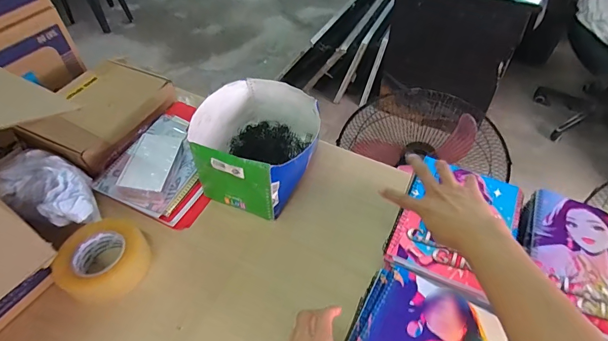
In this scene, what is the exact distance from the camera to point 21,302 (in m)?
0.582

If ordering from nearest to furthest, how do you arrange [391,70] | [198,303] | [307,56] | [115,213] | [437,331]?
[437,331], [198,303], [115,213], [391,70], [307,56]

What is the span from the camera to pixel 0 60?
89.4cm

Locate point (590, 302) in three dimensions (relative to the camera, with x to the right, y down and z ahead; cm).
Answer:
(36.0, 16.6, 46.0)

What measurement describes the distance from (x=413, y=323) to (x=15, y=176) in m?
0.700

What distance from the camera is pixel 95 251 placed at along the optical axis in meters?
0.642

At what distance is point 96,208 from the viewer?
2.169 feet

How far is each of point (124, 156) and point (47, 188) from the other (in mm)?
150

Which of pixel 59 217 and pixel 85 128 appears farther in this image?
pixel 85 128

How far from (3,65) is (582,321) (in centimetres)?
119.0

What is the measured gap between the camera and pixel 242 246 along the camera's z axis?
663mm

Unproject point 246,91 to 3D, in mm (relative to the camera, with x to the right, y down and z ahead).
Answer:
(-122, -166, 771)

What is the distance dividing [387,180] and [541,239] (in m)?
0.264

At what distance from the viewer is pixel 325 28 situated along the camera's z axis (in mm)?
2427

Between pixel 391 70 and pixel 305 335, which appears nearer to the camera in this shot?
pixel 305 335

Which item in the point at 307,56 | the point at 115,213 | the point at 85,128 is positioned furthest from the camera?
the point at 307,56

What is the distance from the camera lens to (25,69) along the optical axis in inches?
37.87

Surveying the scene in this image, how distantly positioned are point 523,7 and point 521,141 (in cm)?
91.1

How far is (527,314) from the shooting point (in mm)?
295

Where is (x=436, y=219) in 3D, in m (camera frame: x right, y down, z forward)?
(0.153, 0.057, 0.423)

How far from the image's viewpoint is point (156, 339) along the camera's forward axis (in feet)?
1.823

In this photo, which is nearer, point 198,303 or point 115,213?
point 198,303

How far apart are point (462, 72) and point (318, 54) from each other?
91.6cm
